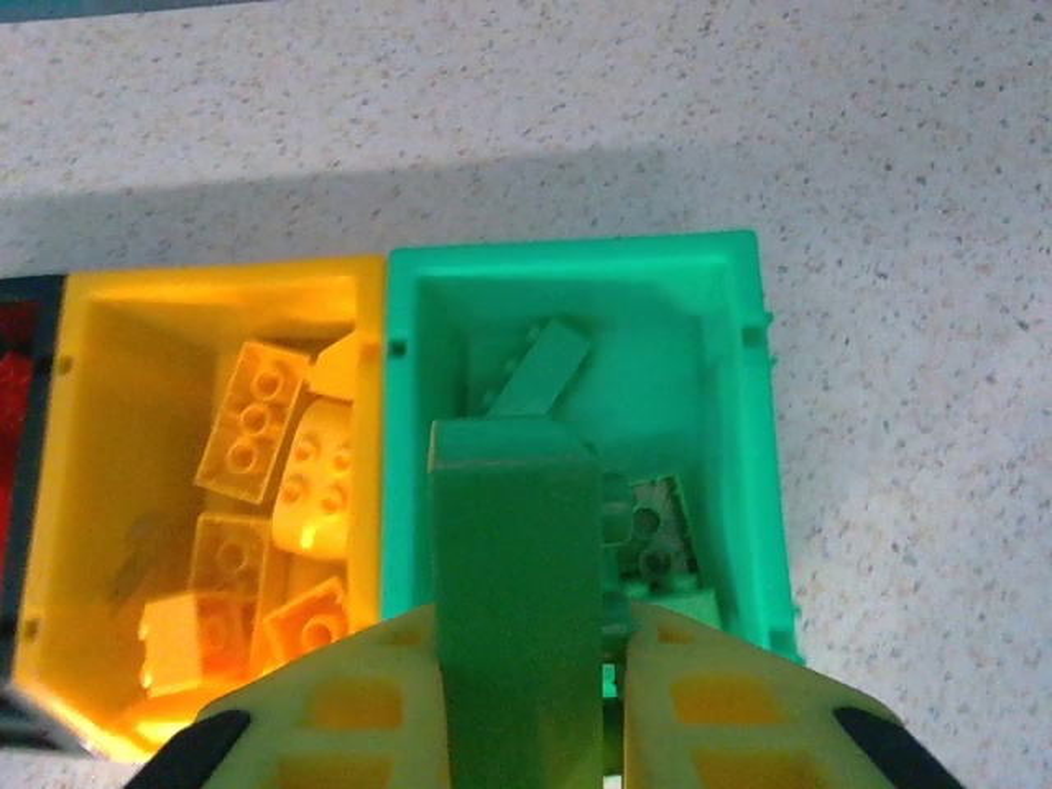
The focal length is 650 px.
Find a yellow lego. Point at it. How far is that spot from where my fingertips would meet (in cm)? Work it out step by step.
Where the fingertips would meet: pixel (538, 640), depth ≈ 9.3 cm
Yellow lego: pixel (235, 469), depth ≈ 26.6 cm
Forward = object depth - fingertip depth = 26.6 - 9.3 = 17.3 cm
Right of the fingertips ≈ -12.3 cm
Down from the fingertips ≈ -0.6 cm
Distance = √(forward² + right² + down²) = √(17.3² + (-12.3)² + (-0.6)²) = 21.2 cm
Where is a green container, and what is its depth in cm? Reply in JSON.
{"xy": [666, 395], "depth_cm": 27.0}
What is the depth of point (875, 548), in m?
0.253
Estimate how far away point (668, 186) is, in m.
0.290
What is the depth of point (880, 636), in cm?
24.7
